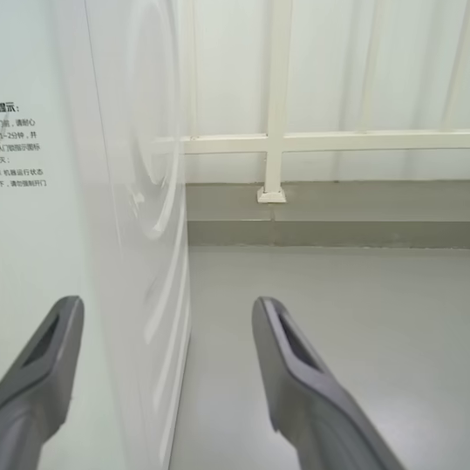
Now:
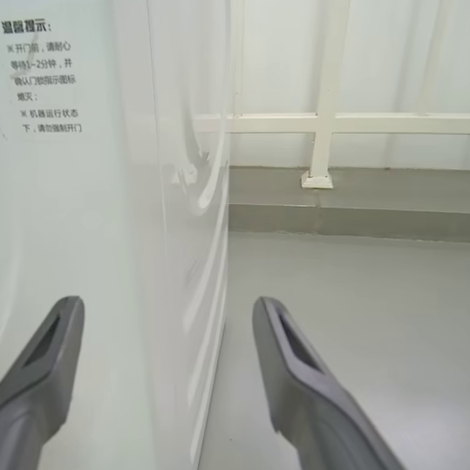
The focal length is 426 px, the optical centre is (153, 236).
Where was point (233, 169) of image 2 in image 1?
[191, 187]
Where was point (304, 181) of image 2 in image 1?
[260, 196]
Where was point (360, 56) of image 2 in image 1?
[305, 80]
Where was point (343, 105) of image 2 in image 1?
[292, 125]
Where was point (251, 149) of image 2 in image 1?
[209, 167]
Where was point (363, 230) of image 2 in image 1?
[315, 240]
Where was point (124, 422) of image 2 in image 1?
[94, 426]
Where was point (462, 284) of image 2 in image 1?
[405, 286]
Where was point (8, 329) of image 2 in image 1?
out of view
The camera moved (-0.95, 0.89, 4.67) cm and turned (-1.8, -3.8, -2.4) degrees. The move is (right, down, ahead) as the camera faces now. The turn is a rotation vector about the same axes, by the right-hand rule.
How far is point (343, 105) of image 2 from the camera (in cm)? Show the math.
Same point in image 1: (292, 125)
Lens distortion: small
With the camera's turn undone = (292, 125) rotated by (1.8, 3.8, 2.4) degrees = (330, 114)
Shift in x = 330 - 343 = -13 px
Pixels from centre = 330 - 153 = 177 px
Depth = (focal length * move right - pixels from centre * move ahead) / shift = (426 * (-0.95) - 177 * 4.67) / (-13) = (-404.7 - 826.59) / (-13) = -1231.29 / (-13) = 94.7 cm
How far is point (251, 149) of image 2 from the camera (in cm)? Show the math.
Same point in image 1: (209, 167)
Lens distortion: small
With the camera's turn undone = (209, 167) rotated by (1.8, 3.8, 2.4) degrees = (242, 155)
Shift in x = 242 - 251 = -9 px, too small to triangulate
Estimated depth: about 104.9 cm
